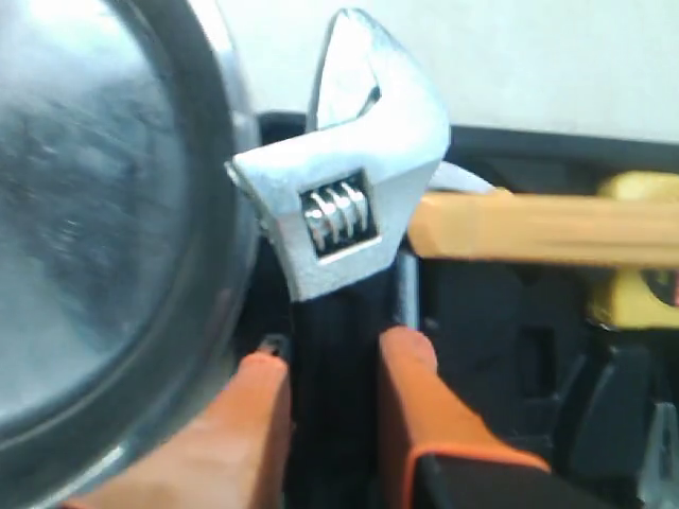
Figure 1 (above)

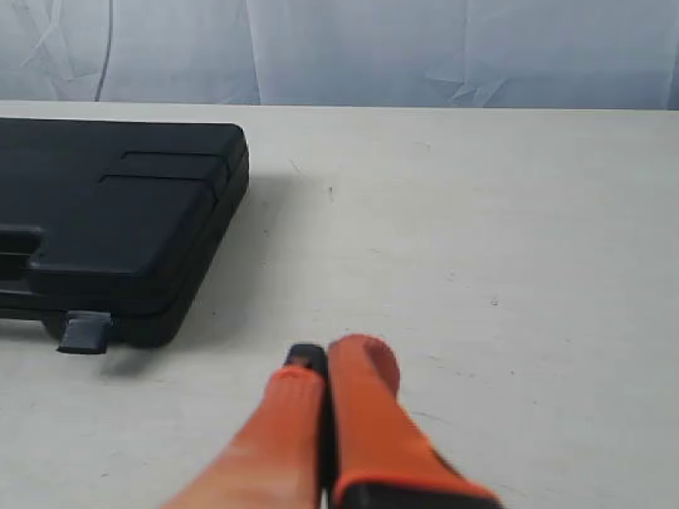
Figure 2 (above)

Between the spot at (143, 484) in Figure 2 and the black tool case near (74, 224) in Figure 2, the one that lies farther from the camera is the black tool case near (74, 224) in Figure 2.
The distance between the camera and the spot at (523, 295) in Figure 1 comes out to 20.0 centimeters.
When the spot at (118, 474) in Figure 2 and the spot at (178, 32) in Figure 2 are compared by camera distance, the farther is the spot at (178, 32) in Figure 2.
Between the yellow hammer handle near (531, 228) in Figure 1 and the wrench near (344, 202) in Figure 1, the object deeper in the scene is the yellow hammer handle.
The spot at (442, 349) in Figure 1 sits 19.3 centimeters from the camera.
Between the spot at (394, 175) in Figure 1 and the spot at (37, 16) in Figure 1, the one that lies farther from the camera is the spot at (37, 16) in Figure 1.
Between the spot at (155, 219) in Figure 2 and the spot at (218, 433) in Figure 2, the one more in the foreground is the spot at (218, 433) in Figure 2.
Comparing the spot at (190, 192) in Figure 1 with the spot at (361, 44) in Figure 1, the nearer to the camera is the spot at (361, 44) in Figure 1.
